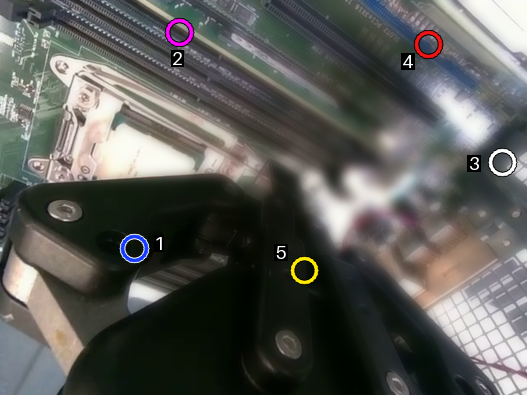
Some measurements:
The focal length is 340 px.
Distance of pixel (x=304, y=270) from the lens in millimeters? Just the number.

86

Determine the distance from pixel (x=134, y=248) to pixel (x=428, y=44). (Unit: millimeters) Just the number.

126

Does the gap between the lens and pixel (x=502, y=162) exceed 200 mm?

No.

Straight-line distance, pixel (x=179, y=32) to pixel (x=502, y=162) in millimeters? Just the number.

156

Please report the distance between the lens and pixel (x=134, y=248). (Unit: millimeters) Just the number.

71

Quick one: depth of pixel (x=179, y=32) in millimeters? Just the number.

127

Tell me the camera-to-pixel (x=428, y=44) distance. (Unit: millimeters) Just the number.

125

